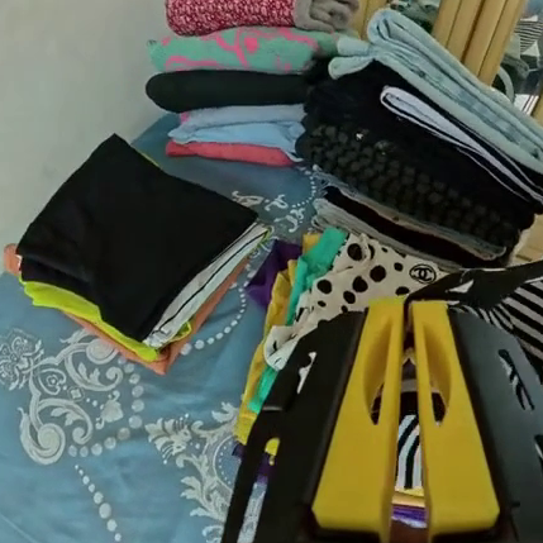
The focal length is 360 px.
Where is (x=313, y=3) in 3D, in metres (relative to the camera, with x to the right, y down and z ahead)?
(0.037, -0.542, 0.622)

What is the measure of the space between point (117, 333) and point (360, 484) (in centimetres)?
51.2

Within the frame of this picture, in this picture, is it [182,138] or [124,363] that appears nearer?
[124,363]

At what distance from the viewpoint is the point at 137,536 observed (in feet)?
1.26

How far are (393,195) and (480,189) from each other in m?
0.15

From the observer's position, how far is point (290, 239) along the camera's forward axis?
70.1 cm

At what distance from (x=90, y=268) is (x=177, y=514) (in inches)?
13.76

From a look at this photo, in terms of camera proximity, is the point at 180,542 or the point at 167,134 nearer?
the point at 180,542

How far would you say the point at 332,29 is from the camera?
65.4cm

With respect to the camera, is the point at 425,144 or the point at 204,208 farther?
the point at 204,208

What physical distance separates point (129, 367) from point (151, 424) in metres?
0.10

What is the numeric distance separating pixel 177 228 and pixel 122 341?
0.19 m

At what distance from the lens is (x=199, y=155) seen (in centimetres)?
89.6

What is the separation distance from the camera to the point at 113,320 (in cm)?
46.8

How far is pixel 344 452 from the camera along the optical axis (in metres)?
0.07

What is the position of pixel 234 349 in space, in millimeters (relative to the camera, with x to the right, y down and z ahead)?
(-60, 119, 557)

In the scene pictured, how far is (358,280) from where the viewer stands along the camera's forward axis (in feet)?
1.57

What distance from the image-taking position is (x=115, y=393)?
0.52 m

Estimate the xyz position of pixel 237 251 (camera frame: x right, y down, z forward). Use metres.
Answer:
(-0.058, -0.034, 0.608)

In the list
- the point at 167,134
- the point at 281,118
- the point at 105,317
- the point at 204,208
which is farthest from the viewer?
the point at 167,134

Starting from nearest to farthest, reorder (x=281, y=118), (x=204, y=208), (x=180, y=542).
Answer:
1. (x=180, y=542)
2. (x=204, y=208)
3. (x=281, y=118)

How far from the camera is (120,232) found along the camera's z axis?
57.2 centimetres

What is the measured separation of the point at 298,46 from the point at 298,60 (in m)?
0.03
